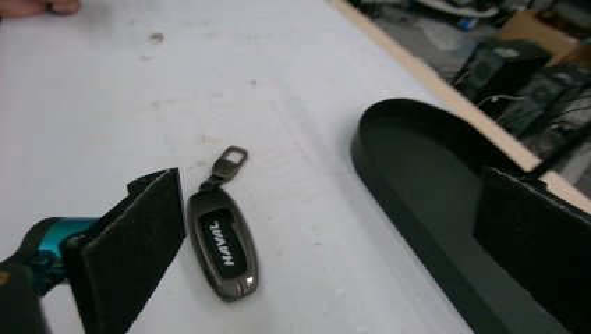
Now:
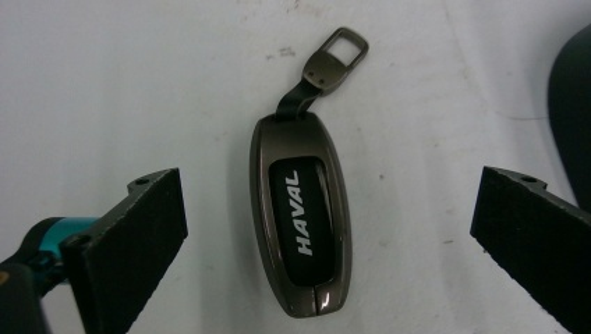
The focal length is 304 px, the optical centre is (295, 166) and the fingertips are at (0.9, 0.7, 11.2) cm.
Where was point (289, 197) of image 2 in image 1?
[214, 236]
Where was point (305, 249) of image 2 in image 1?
[229, 262]
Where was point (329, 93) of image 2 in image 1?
[230, 179]
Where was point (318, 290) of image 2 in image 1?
[240, 280]
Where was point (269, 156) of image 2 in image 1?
[198, 213]
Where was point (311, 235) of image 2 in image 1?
[231, 253]
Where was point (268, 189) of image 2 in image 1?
[200, 231]
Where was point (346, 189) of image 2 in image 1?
[250, 229]
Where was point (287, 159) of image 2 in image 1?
[209, 212]
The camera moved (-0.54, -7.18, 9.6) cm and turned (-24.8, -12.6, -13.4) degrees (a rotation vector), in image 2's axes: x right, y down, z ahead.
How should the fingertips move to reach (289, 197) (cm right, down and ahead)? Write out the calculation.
Match in image 1: (214, 236)
Lens distortion: small
With the camera's turn undone = (214, 236) rotated by (24.8, 12.6, 13.4) degrees = (285, 90)
Parallax in y = 90 - 197 = -107 px
Pixels from centre = 90 - 166 = -76 px
Depth = (focal length · move down - pixels from centre · move ahead) / parallax = (304 · (-7.18) - (-76) · 9.6) / (-107) = (-2182.72 - (-729.6)) / (-107) = -1453.12 / (-107) = 13.6 cm
Right of the camera = (x - centre x) · depth / focal length = (289 - 295) · 13.6 / 304 = -0.3 cm
Down from the camera = (y - centre y) · depth / focal length = (197 - 166) · 13.6 / 304 = 1.4 cm
From the fingertips = (right, down, depth) - fingertips = (-0.3, 1.4, 13.6) - (0.9, 0.7, 11.2) = (-1.2, 0.7, 2.4) cm
Is that point where the fingertips would close? no
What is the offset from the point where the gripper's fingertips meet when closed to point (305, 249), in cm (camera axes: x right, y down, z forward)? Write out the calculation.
Match in image 1: (229, 262)
Lens distortion: small
With the camera's turn undone = (229, 262) rotated by (24.8, 12.6, 13.4) degrees = (294, 118)
Parallax in y = 118 - 249 = -131 px
Pixels from centre = 118 - 166 = -48 px
Depth = (focal length · move down - pixels from centre · move ahead) / parallax = (304 · (-7.18) - (-48) · 9.6) / (-131) = (-2182.72 - (-460.8)) / (-131) = -1721.92 / (-131) = 13.1 cm
Right of the camera = (x - centre x) · depth / focal length = (305 - 295) · 13.1 / 304 = 0.4 cm
Down from the camera = (y - centre y) · depth / focal length = (249 - 166) · 13.1 / 304 = 3.6 cm
From the fingertips = (right, down, depth) - fingertips = (0.4, 3.6, 13.1) - (0.9, 0.7, 11.2) = (-0.5, 2.9, 1.9) cm
Is that point where the fingertips would close? no
